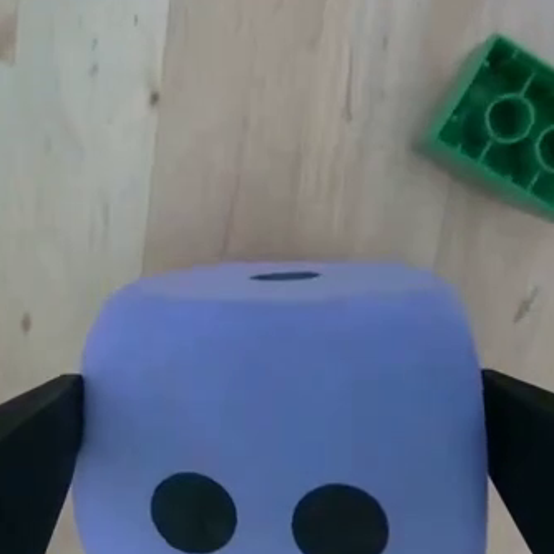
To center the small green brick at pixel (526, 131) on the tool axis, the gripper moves 0.068 meters right and 0.048 meters up.
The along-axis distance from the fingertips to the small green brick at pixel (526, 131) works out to 0.047 meters.
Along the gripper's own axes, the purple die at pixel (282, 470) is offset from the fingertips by 0.000 meters right, 0.005 meters down and 0.020 meters back.
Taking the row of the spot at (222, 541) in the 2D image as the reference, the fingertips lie above it.
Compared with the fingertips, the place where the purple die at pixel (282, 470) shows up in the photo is lower.
